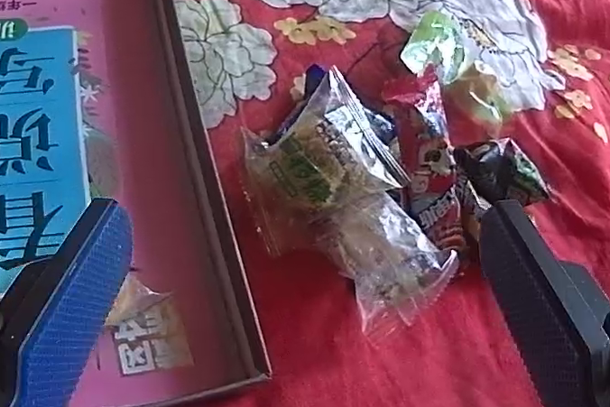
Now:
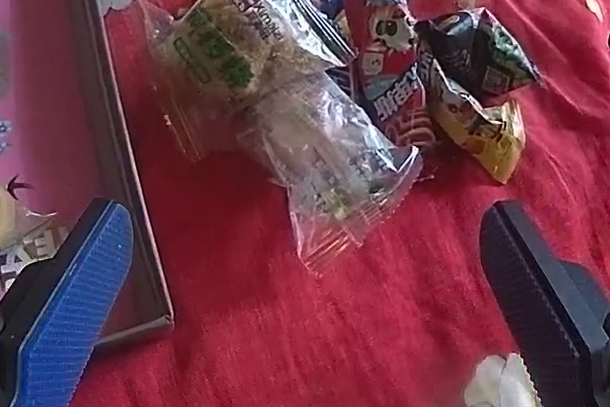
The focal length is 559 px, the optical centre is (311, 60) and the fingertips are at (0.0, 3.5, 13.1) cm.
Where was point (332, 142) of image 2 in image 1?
[393, 246]
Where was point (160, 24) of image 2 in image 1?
[256, 148]
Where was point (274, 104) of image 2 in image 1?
[347, 215]
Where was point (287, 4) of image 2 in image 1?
[359, 138]
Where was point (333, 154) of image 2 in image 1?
[393, 255]
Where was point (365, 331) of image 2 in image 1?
[409, 392]
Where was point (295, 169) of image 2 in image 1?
[363, 265]
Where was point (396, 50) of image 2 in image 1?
[439, 174]
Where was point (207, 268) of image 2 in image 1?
[285, 339]
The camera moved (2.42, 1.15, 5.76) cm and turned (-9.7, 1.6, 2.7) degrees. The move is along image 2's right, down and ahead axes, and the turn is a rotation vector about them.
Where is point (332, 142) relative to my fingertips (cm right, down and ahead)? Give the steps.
In image 1: (393, 246)
Lens distortion: too large to triangulate
Estimated depth ≈ 18.5 cm
Right of the camera = (x - centre x) · depth / focal length = (332 - 311) · 18.5 / 559 = 0.7 cm
Down from the camera = (y - centre y) · depth / focal length = (142 - 60) · 18.5 / 559 = 2.7 cm
From the fingertips = (right, down, depth) - fingertips = (0.7, 2.7, 18.5) - (0.0, 3.5, 13.1) = (0.7, -0.8, 5.4) cm
Between the fingers? no
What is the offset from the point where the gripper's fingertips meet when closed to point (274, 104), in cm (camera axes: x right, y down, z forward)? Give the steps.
In image 1: (347, 215)
Lens distortion: small
With the camera's turn undone = (347, 215) rotated by (9.7, -1.6, -2.7) degrees = (335, 115)
Shift in x = 335 - 274 = 61 px
Pixels from centre = 335 - 311 = 24 px
Depth = (focal length · move right - pixels from centre · move ahead) / shift = (559 · 2.42 - 24 · 5.76) / 61 = (1352.78 - 138.24) / 61 = 1214.54 / 61 = 19.9 cm
Right of the camera = (x - centre x) · depth / focal length = (274 - 311) · 19.9 / 559 = -1.3 cm
Down from the camera = (y - centre y) · depth / focal length = (104 - 60) · 19.9 / 559 = 1.6 cm
From the fingertips = (right, down, depth) - fingertips = (-1.3, 1.6, 19.9) - (0.0, 3.5, 13.1) = (-1.3, -1.9, 6.8) cm
Between the fingers? no
